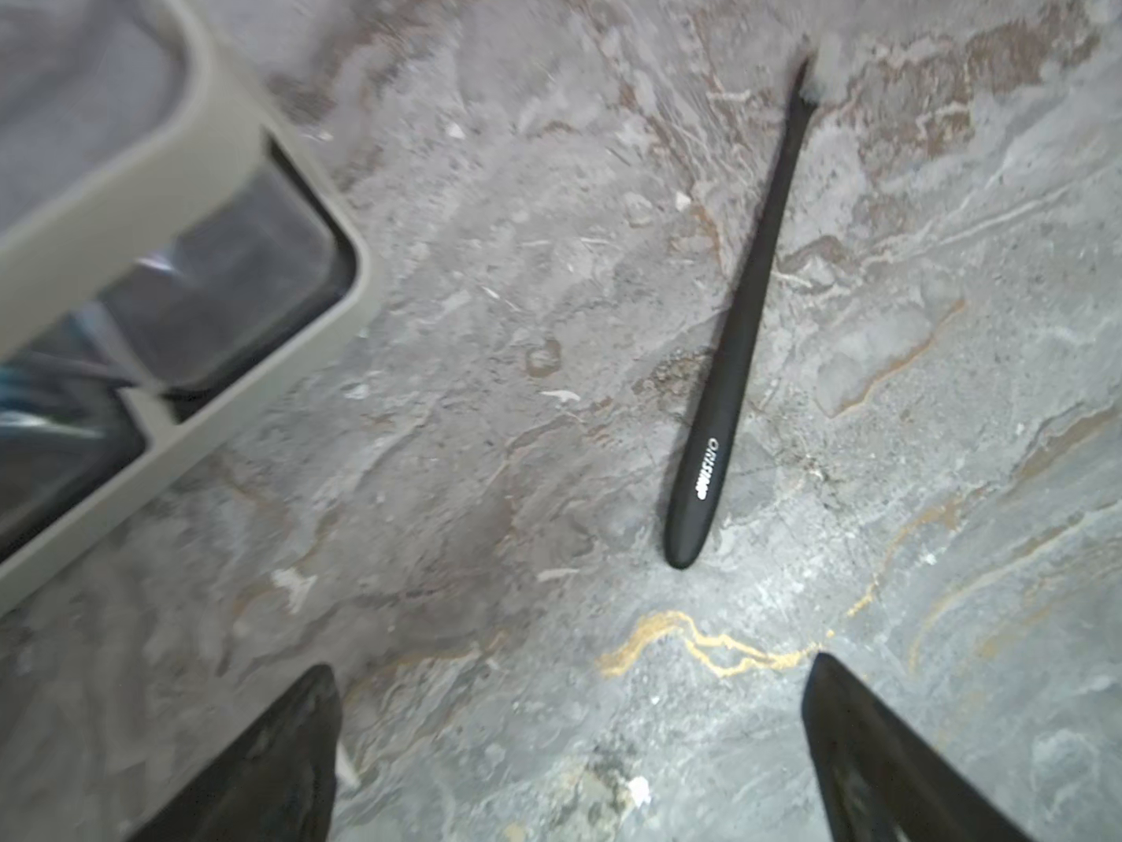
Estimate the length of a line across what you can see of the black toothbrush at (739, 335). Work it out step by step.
Actual size ≈ 18.7 cm
Opposite edges: (674, 567), (815, 71)
Size in the image = √((815 - 674)² + (567 - 71)²) = 516 px
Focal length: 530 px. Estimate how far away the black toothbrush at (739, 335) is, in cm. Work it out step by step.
Distance from the camera = focal length · actual size / size in the image = 530 · 18.7 / 516 = 19.2 cm
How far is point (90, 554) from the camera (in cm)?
16.8
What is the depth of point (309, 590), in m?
0.17
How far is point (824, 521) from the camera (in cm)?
18.2
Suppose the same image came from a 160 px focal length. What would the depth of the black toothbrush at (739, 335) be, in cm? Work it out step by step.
Distance from the camera = focal length · actual size / size in the image = 160 · 18.7 / 516 = 5.8 cm
